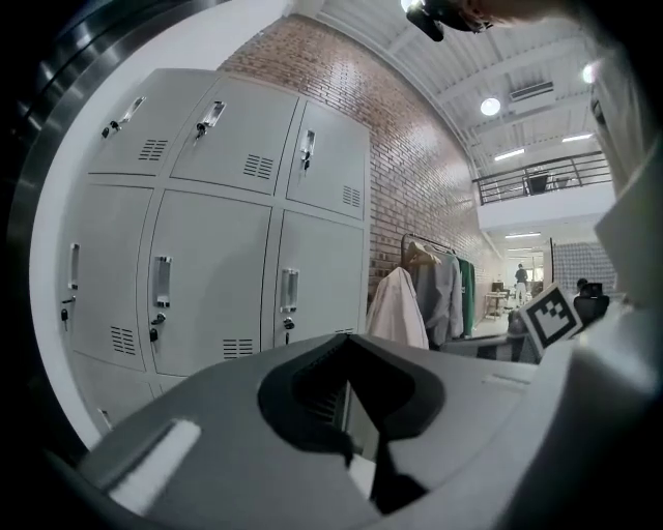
[request] Who is nearer to the camera, the spot at pixel (210, 177) or the spot at pixel (348, 214)?
[reply] spot at pixel (210, 177)
[request] Which one's nearer, the spot at pixel (421, 387) or the spot at pixel (246, 284)?
[reply] spot at pixel (421, 387)
[request] what is distance between the spot at pixel (421, 387) and the spot at pixel (214, 139)
(in inches) Number only.
[reply] 21.6
[request] Could you figure out which of the spot at pixel (214, 139) and the spot at pixel (440, 327) is farther away?
[reply] spot at pixel (440, 327)
[request] Estimate the distance that separates the spot at pixel (246, 284) and the spot at pixel (264, 272). (in inches) Number only.
[reply] 2.0
[request] What's the distance between the spot at pixel (440, 327) and the spot at pixel (348, 214)? (in inches) Number only.
[reply] 40.6
